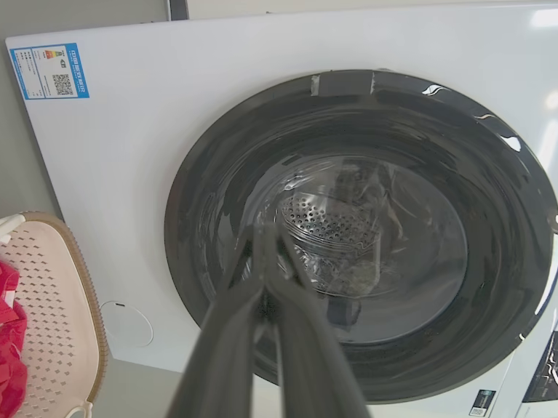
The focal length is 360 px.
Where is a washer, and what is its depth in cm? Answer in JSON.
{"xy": [462, 141], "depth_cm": 39.9}
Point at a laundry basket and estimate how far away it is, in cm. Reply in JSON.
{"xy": [64, 284], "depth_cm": 48.3}
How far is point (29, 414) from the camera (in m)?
0.46
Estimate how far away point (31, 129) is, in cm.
55.4
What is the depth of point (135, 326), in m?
0.67
